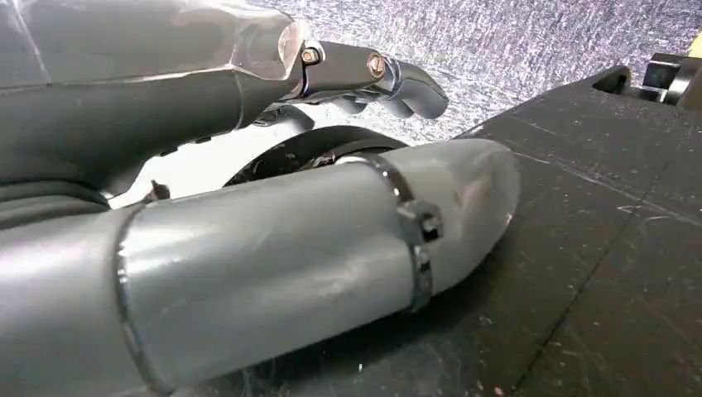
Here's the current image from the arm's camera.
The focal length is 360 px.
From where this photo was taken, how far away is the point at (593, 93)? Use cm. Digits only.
13.4
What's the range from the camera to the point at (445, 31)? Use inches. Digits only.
30.8
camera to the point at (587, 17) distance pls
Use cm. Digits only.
59.3
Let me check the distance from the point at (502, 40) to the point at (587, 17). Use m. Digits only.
0.148
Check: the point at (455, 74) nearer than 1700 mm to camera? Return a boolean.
True
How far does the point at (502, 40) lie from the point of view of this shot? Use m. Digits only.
0.701
